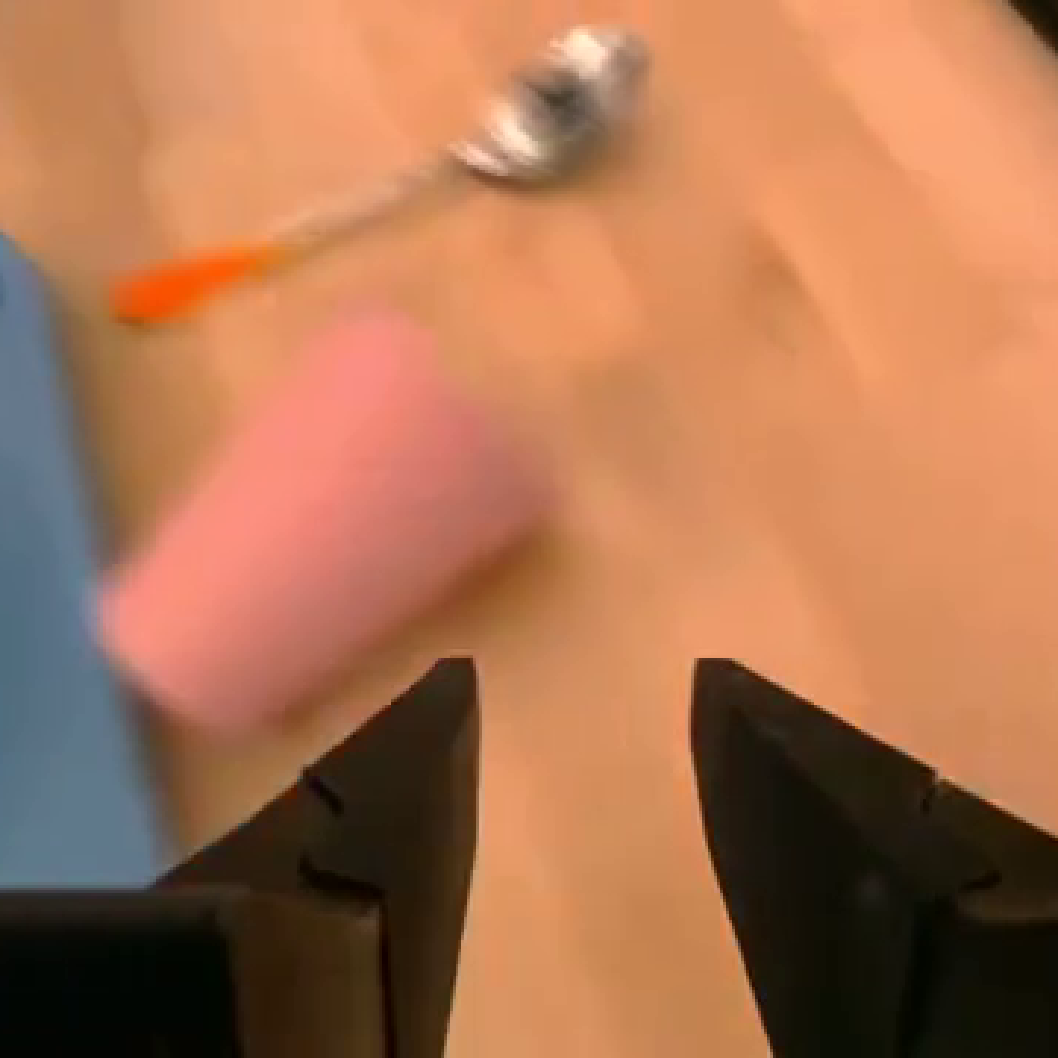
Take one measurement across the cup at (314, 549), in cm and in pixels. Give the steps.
Real size: about 6.9 cm
Opposite edges: (228, 448), (386, 633)
Apparent size = sqrt((386 - 228)^2 + (633 - 448)^2) = 243 px
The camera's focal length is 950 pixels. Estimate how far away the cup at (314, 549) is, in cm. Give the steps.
Distance = focal length * real size / apparent size = 950 * 6.9 / 243 = 27.0 cm
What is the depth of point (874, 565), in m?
0.263
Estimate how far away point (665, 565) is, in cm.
27.3
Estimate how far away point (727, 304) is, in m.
0.299
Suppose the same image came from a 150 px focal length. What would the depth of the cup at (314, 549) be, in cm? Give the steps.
Distance = focal length * real size / apparent size = 150 * 6.9 / 243 = 4.3 cm
